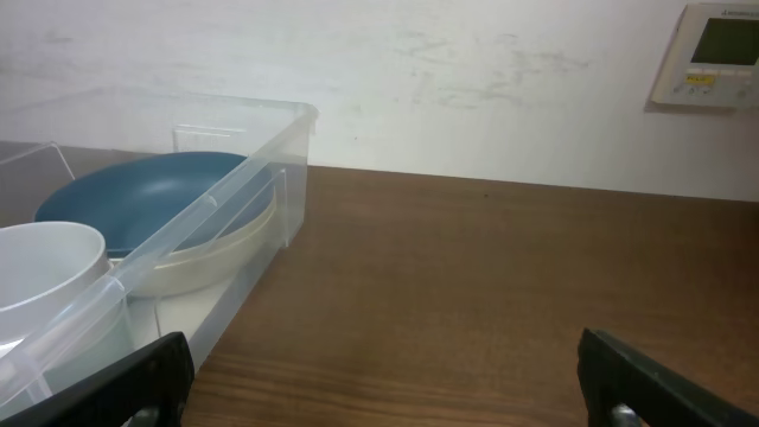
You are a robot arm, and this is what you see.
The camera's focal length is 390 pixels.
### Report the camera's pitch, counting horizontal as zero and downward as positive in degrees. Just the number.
29

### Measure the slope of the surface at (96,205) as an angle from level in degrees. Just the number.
49

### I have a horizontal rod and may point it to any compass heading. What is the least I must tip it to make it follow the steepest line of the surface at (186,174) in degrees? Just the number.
62

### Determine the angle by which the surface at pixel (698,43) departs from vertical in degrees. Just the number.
4

